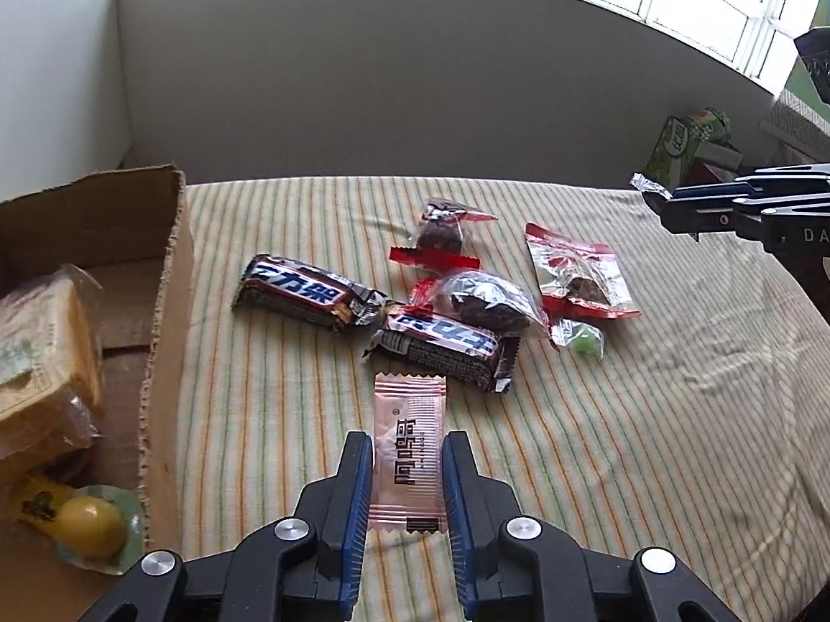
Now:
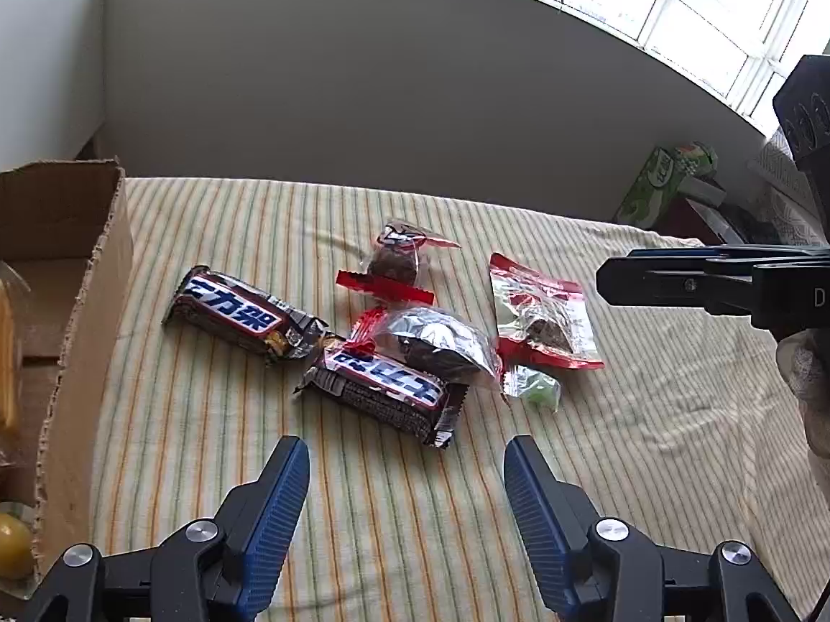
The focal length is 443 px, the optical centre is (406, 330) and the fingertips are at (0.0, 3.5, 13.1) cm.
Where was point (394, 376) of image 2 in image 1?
[453, 332]
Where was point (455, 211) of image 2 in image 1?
[487, 190]
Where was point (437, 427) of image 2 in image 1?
[496, 375]
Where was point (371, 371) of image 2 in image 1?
[432, 329]
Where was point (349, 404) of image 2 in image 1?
[414, 361]
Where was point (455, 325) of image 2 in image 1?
[503, 284]
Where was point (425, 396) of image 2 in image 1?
[483, 348]
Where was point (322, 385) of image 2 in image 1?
[388, 346]
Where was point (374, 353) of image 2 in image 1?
[433, 314]
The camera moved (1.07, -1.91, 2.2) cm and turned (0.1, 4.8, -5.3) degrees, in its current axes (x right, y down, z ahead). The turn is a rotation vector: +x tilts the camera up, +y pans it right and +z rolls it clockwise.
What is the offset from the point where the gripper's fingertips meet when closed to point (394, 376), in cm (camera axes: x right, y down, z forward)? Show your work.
In image 1: (453, 332)
Lens distortion: small
Corrected for the turn = (453, 332) rotated by (-0.1, -4.8, 5.3) degrees = (415, 335)
Shift in y = 335 − 376 = -41 px
Pixels from centre = 335 − 330 = 5 px
Depth = (focal length × move down − pixels from centre × move ahead) / shift = (443 × (-1.91) − 5 × 2.2) / (-41) = (-846.13 − 11) / (-41) = -857.13 / (-41) = 20.9 cm
Right of the camera = (x − centre x) × depth / focal length = (394 − 406) × 20.9 / 443 = -0.6 cm
Down from the camera = (y − centre y) × depth / focal length = (376 − 330) × 20.9 / 443 = 2.2 cm
Offset = (right, down, depth) − fingertips = (-0.6, 2.2, 20.9) − (0.0, 3.5, 13.1) = (-0.6, -1.3, 7.8) cm
Would the fingertips close on that exact spot? no
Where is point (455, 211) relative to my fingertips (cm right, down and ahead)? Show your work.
In image 1: (487, 190)
Lens distortion: too large to triangulate
Depth ≈ 35.3 cm
Right of the camera ≈ 4.0 cm
Down from the camera ≈ -9.8 cm
Offset = (right, down, depth) − fingertips = (4.0, -9.8, 35.3) − (0.0, 3.5, 13.1) = (4.0, -13.3, 22.2) cm
Would the fingertips close on that exact spot? no
